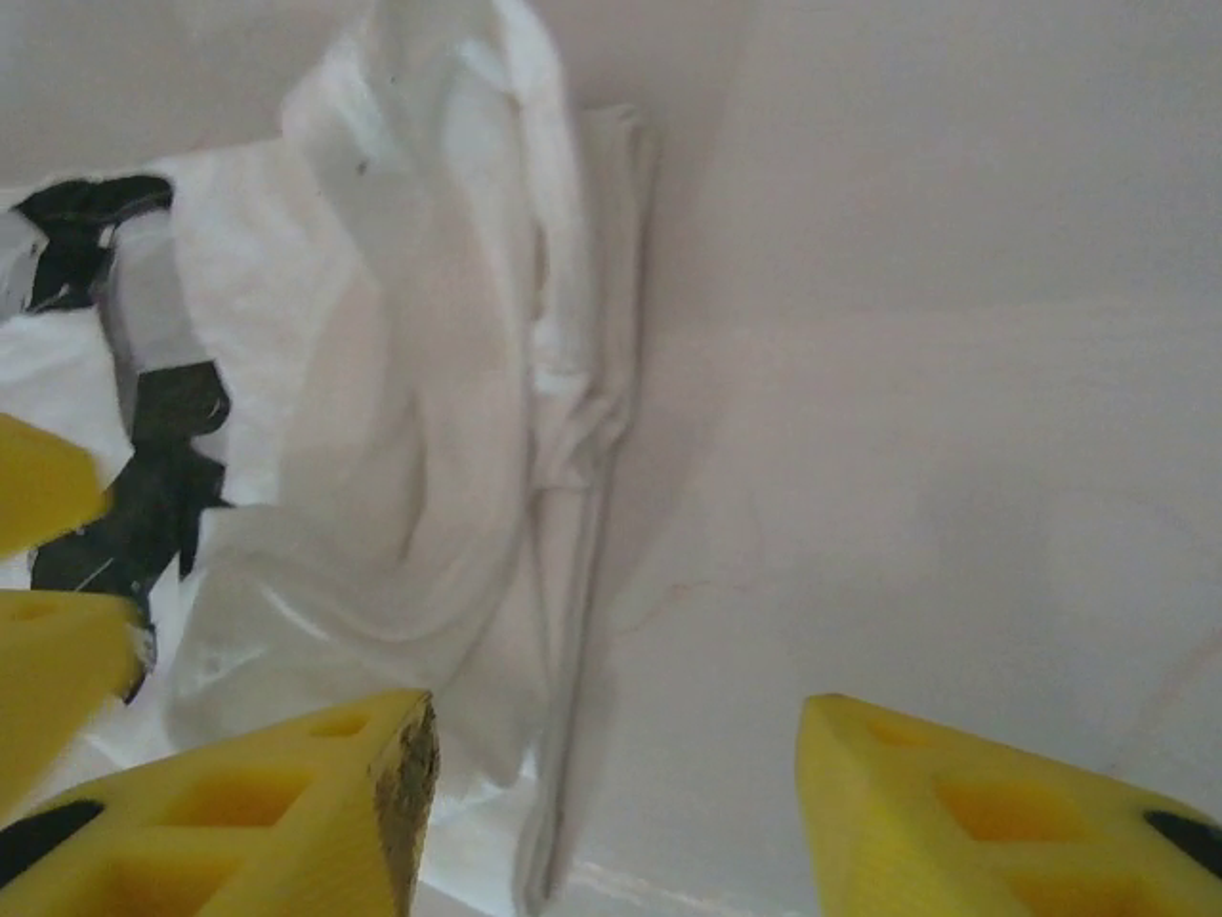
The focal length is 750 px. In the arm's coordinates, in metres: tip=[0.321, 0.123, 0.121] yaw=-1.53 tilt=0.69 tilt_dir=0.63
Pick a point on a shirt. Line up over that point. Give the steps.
Shirt: pixel (422, 440)
Spot straight below the gripper: (790, 626)
Gap right in the picture ~ -0.104 m
Gap up in the picture ~ 0.050 m
Picture right, in the arm's axes = (cos(yaw), sin(yaw)) = (cos(-1.53), sin(-1.53)) = (0.041, -0.999)
Picture up, in the arm's axes = (-sin(yaw), cos(yaw)) = (0.999, 0.041)
Move = gap right * picture right + gap up * picture up = -0.104 * (0.041, -0.999) + 0.050 * (0.999, 0.041) = (0.046, 0.106) m
Goal = tip + move = (0.321, 0.123) + (0.046, 0.106) = (0.367, 0.229) m
Distance to move = sqrt(0.046**2 + 0.106**2) = 0.116 m
Already lined up (within 0.02 m)? 0.116 >= 0.02, so no
